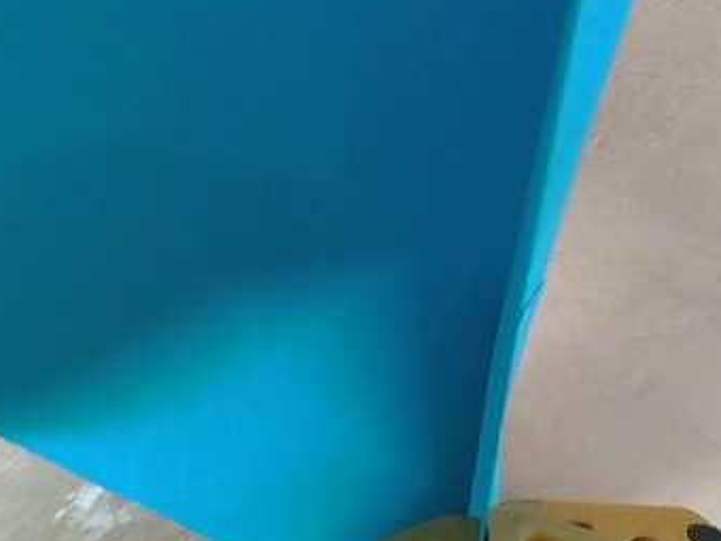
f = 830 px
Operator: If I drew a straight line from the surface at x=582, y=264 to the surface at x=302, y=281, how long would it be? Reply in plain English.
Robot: The Euclidean distance from the surface at x=582, y=264 to the surface at x=302, y=281 measures 9.5 cm.
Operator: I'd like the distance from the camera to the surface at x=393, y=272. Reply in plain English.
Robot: The surface at x=393, y=272 has a depth from the camera of 8.0 cm.
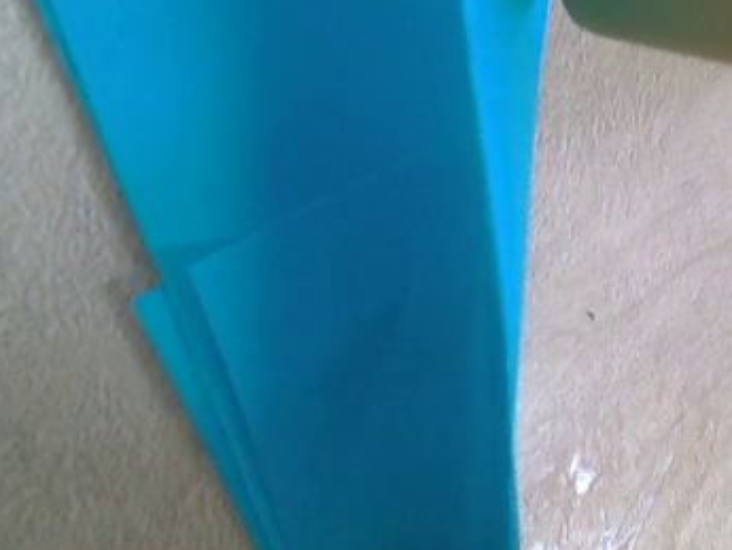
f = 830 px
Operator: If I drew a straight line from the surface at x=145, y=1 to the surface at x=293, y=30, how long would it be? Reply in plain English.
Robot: The Euclidean distance from the surface at x=145, y=1 to the surface at x=293, y=30 measures 1.2 cm.
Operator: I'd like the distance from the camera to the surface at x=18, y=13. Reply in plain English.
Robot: The surface at x=18, y=13 has a depth from the camera of 7.2 cm.
